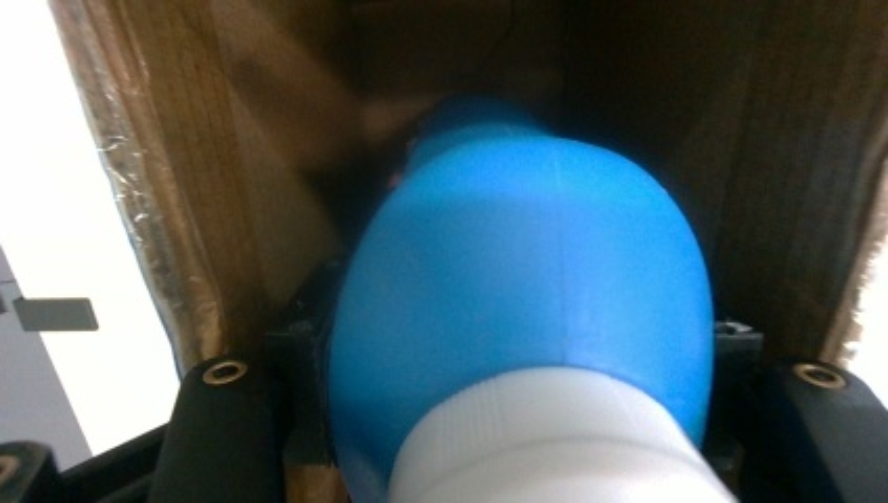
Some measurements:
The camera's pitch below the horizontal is 68°.
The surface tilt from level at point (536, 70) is 1°.
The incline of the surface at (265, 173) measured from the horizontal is 87°.
